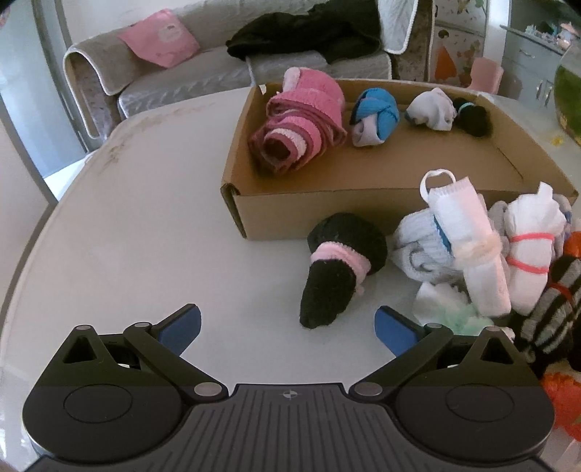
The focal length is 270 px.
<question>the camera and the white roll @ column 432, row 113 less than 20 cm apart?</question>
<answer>No</answer>
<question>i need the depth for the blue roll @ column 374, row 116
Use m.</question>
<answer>Around 0.243 m</answer>
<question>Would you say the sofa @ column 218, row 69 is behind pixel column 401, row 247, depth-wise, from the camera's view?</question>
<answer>Yes</answer>
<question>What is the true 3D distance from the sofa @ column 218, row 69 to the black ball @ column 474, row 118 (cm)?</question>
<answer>Around 100.3 cm</answer>
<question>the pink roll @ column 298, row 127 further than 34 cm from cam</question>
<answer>No</answer>
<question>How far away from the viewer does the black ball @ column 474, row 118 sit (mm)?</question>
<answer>Around 261 mm</answer>
